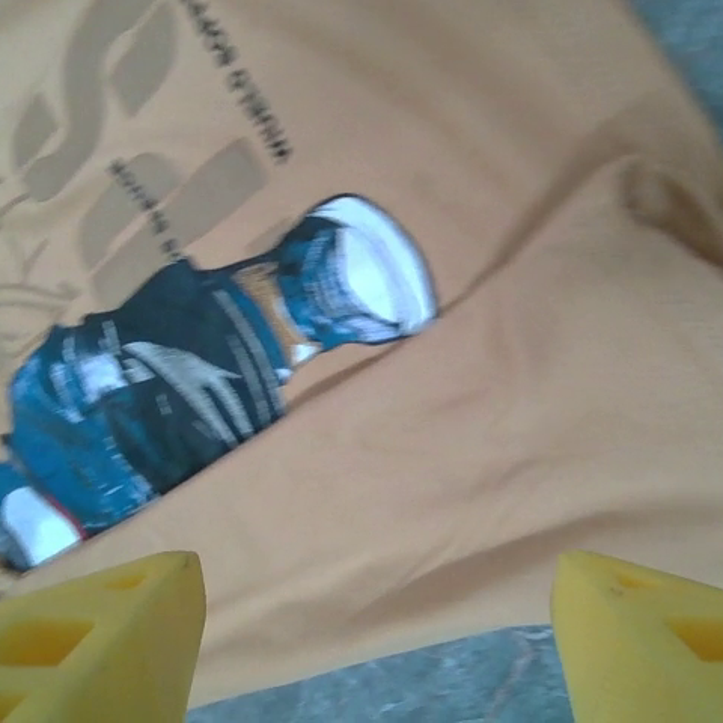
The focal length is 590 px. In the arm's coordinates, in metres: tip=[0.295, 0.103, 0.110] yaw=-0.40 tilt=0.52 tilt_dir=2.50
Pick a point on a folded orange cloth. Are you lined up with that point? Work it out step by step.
Folded orange cloth: pixel (520, 437)
Going straight down, the gripper lands at: (534, 385)
Offset right in the picture ≈ -0.003 m
Offset up in the picture ≈ -0.018 m
Picture right, in the arm's axes = (cos(yaw), sin(yaw)) = (cos(-0.40), sin(-0.40)) = (0.921, -0.389)
Picture up, in the arm's axes = (-sin(yaw), cos(yaw)) = (0.389, 0.921)
Move = offset right × picture right + offset up × picture up = -0.003 × (0.921, -0.389) + (-0.018) × (0.389, 0.921) = (-0.010, -0.015) m
New position = tip + move = (0.295, 0.103) + (-0.010, -0.015) = (0.285, 0.088) m
Distance to move = √((-0.010)² + (-0.015)²) = 0.018 m
Lined up (within 0.02 m)? 0.018 < 0.02, so yes
